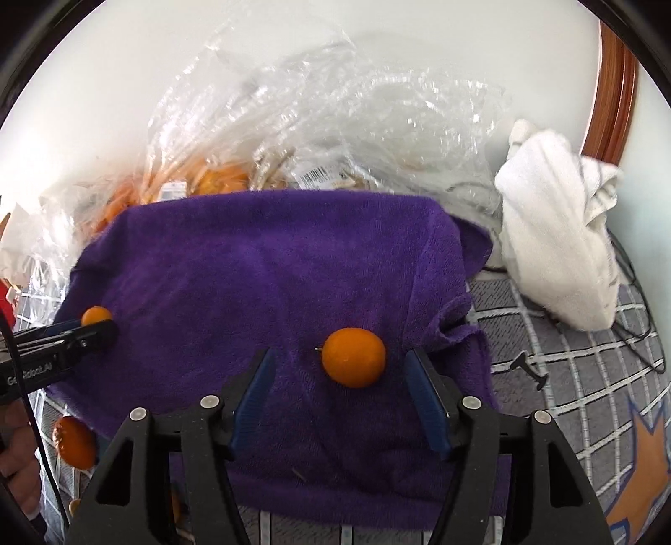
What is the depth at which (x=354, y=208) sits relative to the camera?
0.196m

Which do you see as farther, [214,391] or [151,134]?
[151,134]

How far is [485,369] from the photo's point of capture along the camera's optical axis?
0.108 metres

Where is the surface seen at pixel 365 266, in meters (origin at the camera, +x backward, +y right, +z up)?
(-0.188, 0.019, 0.014)

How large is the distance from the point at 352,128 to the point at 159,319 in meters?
0.251

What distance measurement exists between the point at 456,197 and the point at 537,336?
0.161m

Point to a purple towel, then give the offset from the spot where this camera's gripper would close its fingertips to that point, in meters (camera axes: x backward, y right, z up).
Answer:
(272, 272), offset (-0.058, -0.051, 0.046)

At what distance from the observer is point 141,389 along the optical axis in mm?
128

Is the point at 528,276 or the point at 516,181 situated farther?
the point at 516,181

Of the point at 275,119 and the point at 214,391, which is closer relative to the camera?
the point at 214,391

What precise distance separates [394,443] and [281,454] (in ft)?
0.192

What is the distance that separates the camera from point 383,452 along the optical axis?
0.358 ft

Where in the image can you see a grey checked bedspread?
[587,369]

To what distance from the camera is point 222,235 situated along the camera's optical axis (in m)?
0.213

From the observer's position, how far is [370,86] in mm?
197

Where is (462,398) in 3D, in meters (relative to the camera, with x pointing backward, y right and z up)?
(-0.074, 0.041, -0.038)

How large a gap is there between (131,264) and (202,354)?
153 mm

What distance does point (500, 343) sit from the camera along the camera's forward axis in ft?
0.478

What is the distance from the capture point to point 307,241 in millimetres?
205
